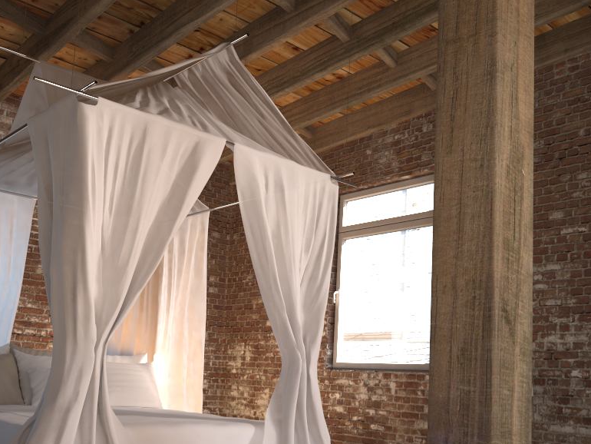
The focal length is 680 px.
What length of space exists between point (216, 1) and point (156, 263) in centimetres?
214

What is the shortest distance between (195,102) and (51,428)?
2.22 m

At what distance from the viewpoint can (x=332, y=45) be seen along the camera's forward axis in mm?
5593

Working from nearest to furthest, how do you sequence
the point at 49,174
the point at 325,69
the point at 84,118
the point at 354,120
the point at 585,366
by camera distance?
the point at 84,118, the point at 49,174, the point at 585,366, the point at 325,69, the point at 354,120

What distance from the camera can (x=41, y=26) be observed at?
5.44 meters

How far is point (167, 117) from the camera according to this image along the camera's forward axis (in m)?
3.72

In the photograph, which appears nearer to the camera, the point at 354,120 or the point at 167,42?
the point at 167,42

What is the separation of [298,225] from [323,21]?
72.2 inches

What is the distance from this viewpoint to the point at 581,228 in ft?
16.4

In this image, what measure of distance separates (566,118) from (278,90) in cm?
236

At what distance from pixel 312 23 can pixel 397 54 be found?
115cm

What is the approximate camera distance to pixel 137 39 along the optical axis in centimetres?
556

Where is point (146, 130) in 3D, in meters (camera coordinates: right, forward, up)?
(-0.77, 3.53, 0.46)

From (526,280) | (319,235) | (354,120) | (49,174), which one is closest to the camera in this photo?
(526,280)

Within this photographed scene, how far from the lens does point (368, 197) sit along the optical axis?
6.79m

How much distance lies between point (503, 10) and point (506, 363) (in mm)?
1375

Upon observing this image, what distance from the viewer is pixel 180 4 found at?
513 cm

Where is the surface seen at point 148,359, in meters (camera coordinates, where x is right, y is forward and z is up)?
(-1.30, 5.91, -1.22)

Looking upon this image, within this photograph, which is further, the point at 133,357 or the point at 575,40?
the point at 133,357

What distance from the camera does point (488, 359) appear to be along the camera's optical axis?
7.96 feet

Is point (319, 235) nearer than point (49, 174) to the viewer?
No

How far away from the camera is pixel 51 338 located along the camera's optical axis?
6578mm

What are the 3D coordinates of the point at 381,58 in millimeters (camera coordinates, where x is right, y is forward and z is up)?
(726, 5962, 1385)
